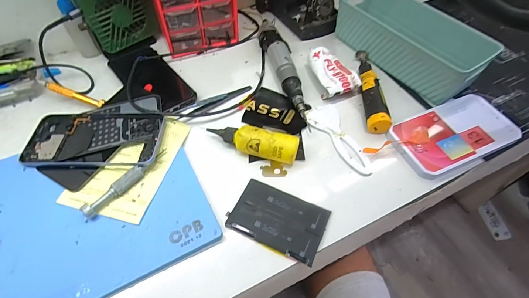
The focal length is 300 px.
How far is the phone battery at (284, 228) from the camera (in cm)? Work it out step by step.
Opposite edges: (235, 204), (321, 241)
True size ≈ 10.7 cm
Apparent size = √((321 - 235)² + (241 - 204)²) = 94 px
Distance = focal length · true size / apparent size = 300 · 10.7 / 94 = 34.1 cm
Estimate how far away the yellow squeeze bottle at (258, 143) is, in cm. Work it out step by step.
Opposite edges: (206, 129), (298, 150)
True size ≈ 12.2 cm
Apparent size = √((298 - 206)² + (150 - 129)²) = 94 px
Distance = focal length · true size / apparent size = 300 · 12.2 / 94 = 38.9 cm
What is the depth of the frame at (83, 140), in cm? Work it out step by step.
Opposite edges: (27, 143), (161, 141)
True size ≈ 17.5 cm
Apparent size = √((161 - 27)² + (143 - 141)²) = 134 px
Distance = focal length · true size / apparent size = 300 · 17.5 / 134 = 39.2 cm
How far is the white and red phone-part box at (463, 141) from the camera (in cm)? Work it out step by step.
Opposite edges: (403, 154), (501, 112)
True size ≈ 14.7 cm
Apparent size = √((501 - 403)² + (154 - 112)²) = 107 px
Distance = focal length · true size / apparent size = 300 · 14.7 / 107 = 41.2 cm
